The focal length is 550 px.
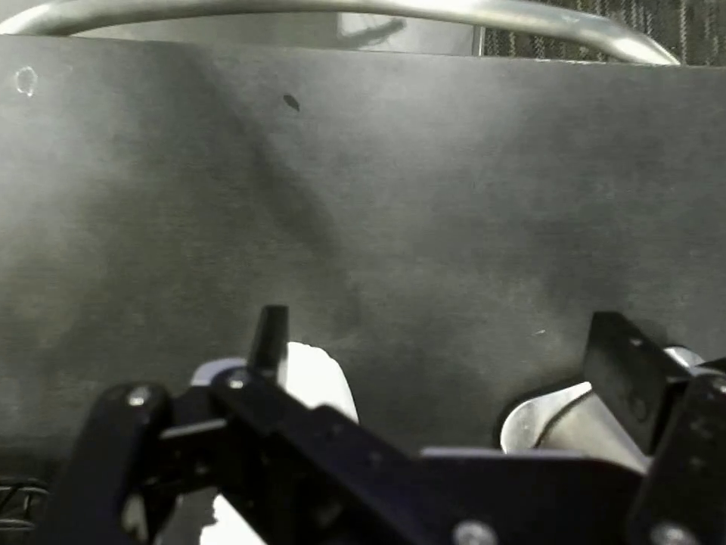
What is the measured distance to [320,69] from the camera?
1.143 feet

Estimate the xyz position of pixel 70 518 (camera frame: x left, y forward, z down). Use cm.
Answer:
(4.2, 7.7, 3.5)

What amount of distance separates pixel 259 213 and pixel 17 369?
0.197 meters

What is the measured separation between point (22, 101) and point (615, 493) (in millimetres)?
374

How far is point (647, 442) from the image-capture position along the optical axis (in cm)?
13.4

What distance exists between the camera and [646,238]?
1.322 ft

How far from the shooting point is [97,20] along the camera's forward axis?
0.393 m

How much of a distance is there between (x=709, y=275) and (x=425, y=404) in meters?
0.228

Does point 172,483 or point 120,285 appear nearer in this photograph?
point 172,483

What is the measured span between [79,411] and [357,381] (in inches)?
7.71

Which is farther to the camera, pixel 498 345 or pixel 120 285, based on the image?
pixel 498 345

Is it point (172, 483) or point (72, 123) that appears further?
point (72, 123)

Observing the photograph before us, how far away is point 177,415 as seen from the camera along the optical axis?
0.358 ft

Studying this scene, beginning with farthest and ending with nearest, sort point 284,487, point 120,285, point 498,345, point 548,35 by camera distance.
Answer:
point 548,35
point 498,345
point 120,285
point 284,487

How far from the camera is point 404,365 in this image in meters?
0.401

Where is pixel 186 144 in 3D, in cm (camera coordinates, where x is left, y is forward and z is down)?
(11.2, 34.8, -8.1)

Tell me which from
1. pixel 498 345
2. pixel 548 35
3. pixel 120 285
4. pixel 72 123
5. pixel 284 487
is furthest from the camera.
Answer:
pixel 548 35

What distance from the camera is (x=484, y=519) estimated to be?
72 mm

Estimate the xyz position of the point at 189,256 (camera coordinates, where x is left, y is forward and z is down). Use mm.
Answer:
(115, 363, -11)

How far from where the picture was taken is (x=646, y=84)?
37.4 cm

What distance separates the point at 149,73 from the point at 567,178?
28.1 centimetres

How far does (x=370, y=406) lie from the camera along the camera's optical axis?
0.405 metres

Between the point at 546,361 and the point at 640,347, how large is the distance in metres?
0.289
